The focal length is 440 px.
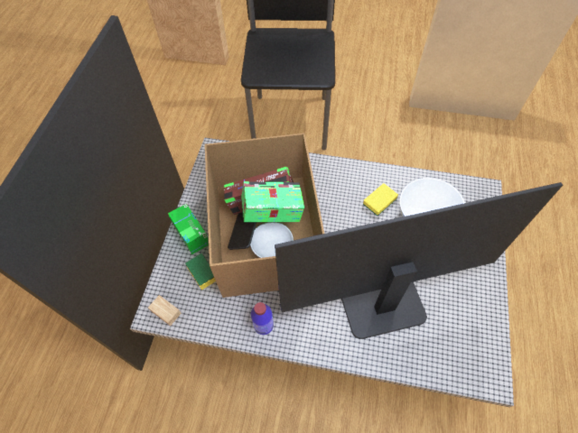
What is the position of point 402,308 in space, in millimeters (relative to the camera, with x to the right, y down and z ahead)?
(322, 263, 1262)

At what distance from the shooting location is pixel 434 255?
1.04 metres

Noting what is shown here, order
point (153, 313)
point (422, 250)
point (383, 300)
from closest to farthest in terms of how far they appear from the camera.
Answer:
point (422, 250)
point (383, 300)
point (153, 313)

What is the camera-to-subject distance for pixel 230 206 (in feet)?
4.39

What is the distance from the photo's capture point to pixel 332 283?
104.4 centimetres

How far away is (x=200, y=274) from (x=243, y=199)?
0.26m

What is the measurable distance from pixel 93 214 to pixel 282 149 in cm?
58.9

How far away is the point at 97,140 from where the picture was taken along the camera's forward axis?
1.25 m

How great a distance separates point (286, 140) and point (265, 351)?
2.022 ft

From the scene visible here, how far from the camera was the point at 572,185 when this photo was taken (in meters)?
2.27

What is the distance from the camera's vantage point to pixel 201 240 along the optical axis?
1.34 metres

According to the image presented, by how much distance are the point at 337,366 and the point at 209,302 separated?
40.3 centimetres

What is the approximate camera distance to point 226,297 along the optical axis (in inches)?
51.16

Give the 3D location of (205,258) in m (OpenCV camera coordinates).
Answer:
(-0.249, 0.125, 1.326)

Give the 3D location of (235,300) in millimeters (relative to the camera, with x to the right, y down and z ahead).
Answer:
(-157, 246, 1294)

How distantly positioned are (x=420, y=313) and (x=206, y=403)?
38.80 inches

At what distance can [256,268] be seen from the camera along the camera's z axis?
1.16 metres

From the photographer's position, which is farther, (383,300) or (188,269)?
(188,269)

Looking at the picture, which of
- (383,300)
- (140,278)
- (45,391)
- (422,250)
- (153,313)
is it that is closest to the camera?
(422,250)

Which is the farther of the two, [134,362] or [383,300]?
[134,362]

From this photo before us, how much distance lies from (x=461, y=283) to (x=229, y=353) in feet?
3.32

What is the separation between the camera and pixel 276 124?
2.52 meters

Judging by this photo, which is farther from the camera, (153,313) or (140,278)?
(140,278)
